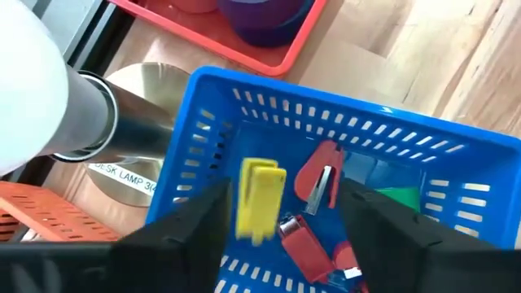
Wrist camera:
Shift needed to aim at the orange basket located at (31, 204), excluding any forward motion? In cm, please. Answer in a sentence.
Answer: To line the gripper up with the orange basket located at (31, 204), it should move 14.6 centimetres to the left and 2.8 centimetres down.
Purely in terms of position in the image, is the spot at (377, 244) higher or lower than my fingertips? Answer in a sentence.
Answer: In the image, the spot at (377, 244) appears lower than the fingertips.
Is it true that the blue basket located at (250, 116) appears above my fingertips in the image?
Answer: Yes.
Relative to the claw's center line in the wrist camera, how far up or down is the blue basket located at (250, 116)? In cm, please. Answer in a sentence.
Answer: On the wrist cam picture, the blue basket located at (250, 116) is away from where the fingers aim, vertically, by 1.7 centimetres up.
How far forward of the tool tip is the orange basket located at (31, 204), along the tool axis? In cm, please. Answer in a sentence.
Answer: Projected onto the approach axis, the distance from the fingertips to the orange basket located at (31, 204) comes to 3.6 centimetres.
